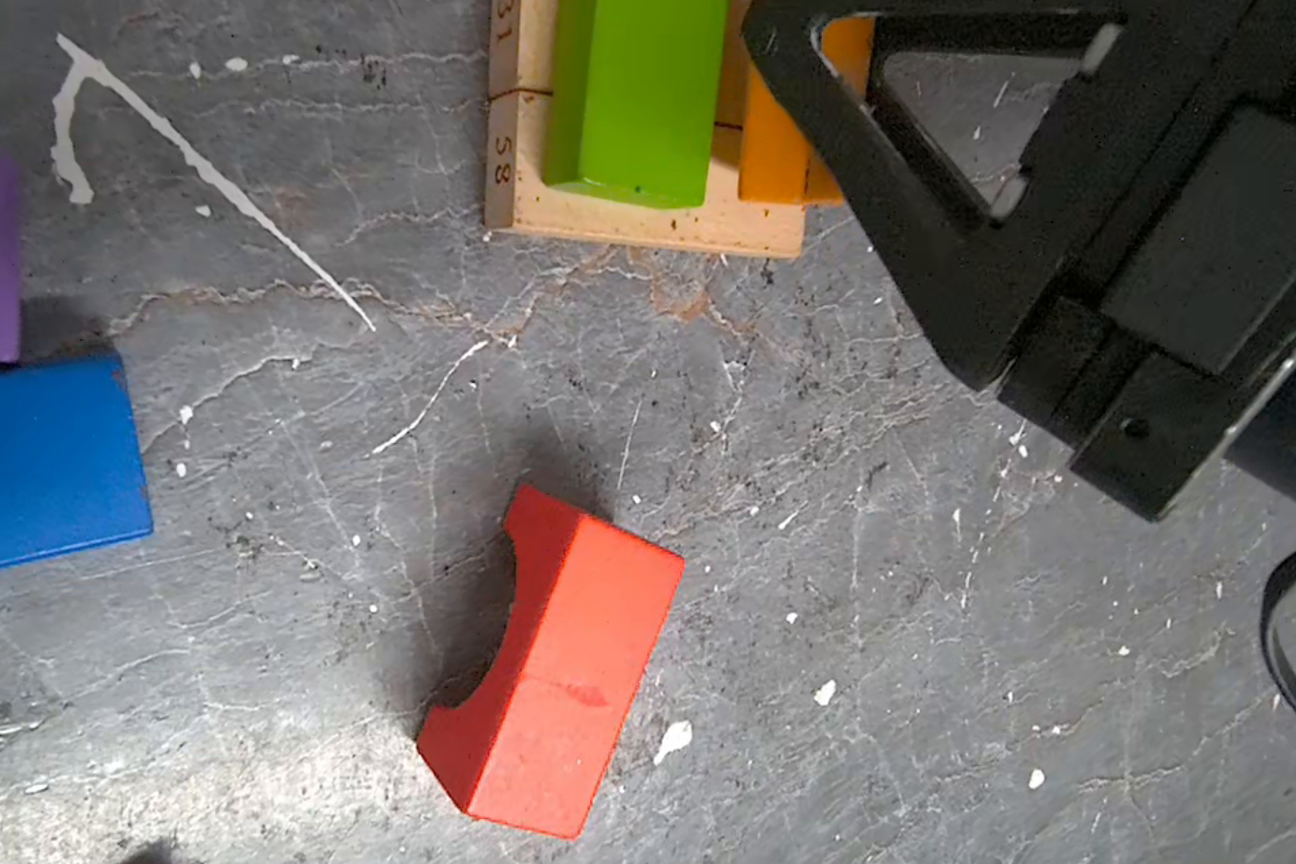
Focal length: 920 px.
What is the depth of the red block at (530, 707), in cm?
17.2
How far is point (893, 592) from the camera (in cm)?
26.7
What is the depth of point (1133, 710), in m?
0.34
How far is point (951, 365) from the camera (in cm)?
14.5
